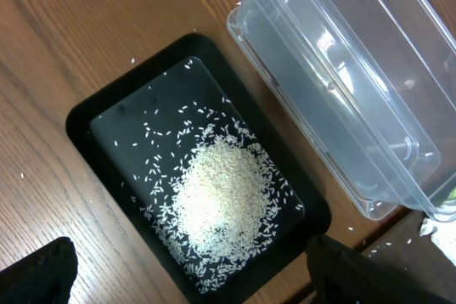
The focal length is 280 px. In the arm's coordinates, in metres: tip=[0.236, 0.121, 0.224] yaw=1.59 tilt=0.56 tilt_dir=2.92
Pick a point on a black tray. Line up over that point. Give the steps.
Black tray: pixel (162, 86)
Spot straight below the gripper: (159, 198)
Error right in the picture ≈ 0.001 m
Error up in the picture ≈ 0.134 m
Picture right, in the arm's axes = (cos(yaw), sin(yaw)) = (cos(1.59), sin(1.59)) = (-0.019, 1.000)
Picture up, in the arm's axes = (-sin(yaw), cos(yaw)) = (-1.000, -0.019)
Move = error right · picture right + error up · picture up = 0.001 · (-0.019, 1.000) + 0.134 · (-1.000, -0.019) = (-0.134, -0.002) m
New position = tip + move = (0.236, 0.121) + (-0.134, -0.002) = (0.102, 0.119) m
Length of the move = √((-0.134)² + (-0.002)²) = 0.134 m
Already lined up (within 0.02 m)? 0.134 ≥ 0.02, so no
